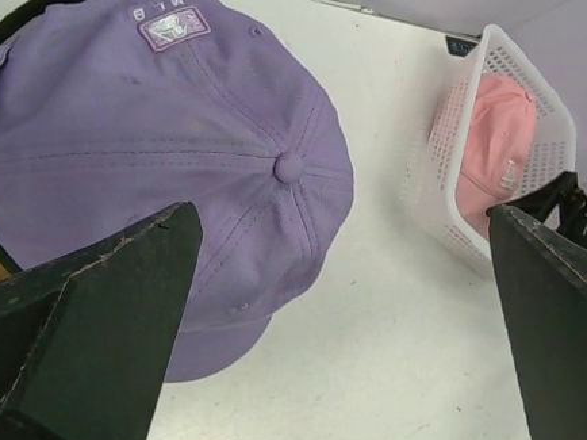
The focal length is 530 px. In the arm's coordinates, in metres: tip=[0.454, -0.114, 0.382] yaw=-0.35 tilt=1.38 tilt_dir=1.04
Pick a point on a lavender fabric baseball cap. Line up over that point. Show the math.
Lavender fabric baseball cap: at (126, 104)
Going straight down, the gripper lands at: (22, 324)
Error right in the picture ≈ -0.036 m, ignoring height (the point only appears right of the landing spot because of the viewpoint)
Error up in the picture ≈ 0.063 m
Picture right, in the arm's axes = (cos(yaw), sin(yaw)) = (cos(-0.35), sin(-0.35)) = (0.939, -0.343)
Picture up, in the arm's axes = (-sin(yaw), cos(yaw)) = (0.343, 0.939)
Move = error right · picture right + error up · picture up = -0.036 · (0.939, -0.343) + 0.063 · (0.343, 0.939) = (-0.012, 0.072) m
Target = tip + move = (0.454, -0.114) + (-0.012, 0.072) = (0.442, -0.042) m
Distance to move = √((-0.012)² + 0.072²) = 0.073 m
Lined up to begin with (within 0.02 m)? 0.073 ≥ 0.02, so no
